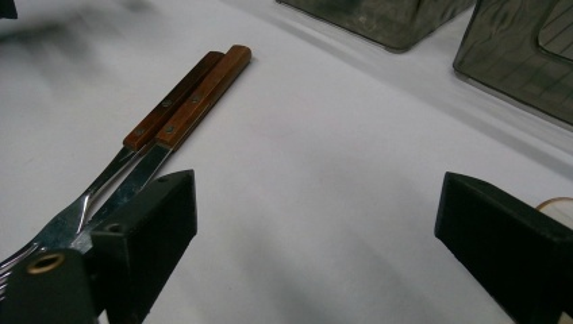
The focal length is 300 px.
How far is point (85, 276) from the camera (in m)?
0.053
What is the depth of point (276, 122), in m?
0.181
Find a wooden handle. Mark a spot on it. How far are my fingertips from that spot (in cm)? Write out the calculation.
Where the fingertips would meet: pixel (309, 179), depth ~ 11.2 cm
Wooden handle: pixel (197, 104), depth ~ 18.5 cm
Forward = object depth - fingertip depth = 18.5 - 11.2 = 7.3 cm
Right of the fingertips ~ -6.4 cm
Down from the fingertips ~ -4.3 cm
Total distance = sqrt(forward**2 + right**2 + down**2) = sqrt(7.3**2 + (-6.4)**2 + (-4.3)**2) = 10.6 cm
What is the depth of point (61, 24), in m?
0.313
